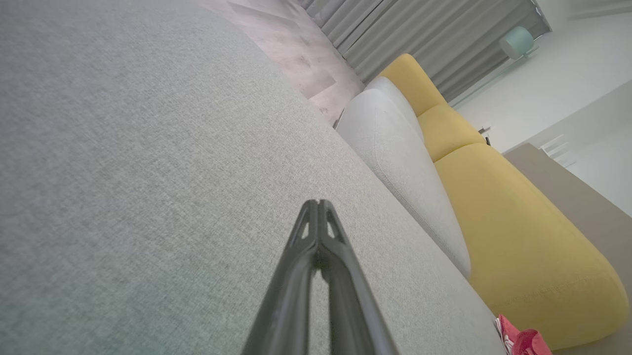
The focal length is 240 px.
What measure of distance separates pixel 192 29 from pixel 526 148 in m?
2.028

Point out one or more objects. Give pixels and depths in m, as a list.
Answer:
- garment (523, 340): 0.426 m

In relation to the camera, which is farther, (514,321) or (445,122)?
(445,122)

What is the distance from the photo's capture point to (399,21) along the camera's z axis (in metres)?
2.969

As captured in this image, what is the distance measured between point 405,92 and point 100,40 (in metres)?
2.799

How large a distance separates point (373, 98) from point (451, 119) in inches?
43.27

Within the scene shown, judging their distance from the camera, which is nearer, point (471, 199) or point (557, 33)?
point (471, 199)

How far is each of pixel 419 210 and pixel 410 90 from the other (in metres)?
2.281

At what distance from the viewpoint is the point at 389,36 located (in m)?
3.073

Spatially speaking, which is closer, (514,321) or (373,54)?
(514,321)

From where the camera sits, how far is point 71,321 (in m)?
0.090

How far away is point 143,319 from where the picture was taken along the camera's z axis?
4.18 inches

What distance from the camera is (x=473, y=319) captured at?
377 millimetres

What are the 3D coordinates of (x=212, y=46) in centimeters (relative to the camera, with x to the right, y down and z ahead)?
(-11.7, -16.0, 26.8)

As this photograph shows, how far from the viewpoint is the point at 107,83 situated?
0.150 meters

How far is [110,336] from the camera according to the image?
96mm

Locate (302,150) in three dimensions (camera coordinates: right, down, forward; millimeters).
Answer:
(-15, -43, 274)

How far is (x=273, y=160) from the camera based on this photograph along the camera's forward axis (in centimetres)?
22.4
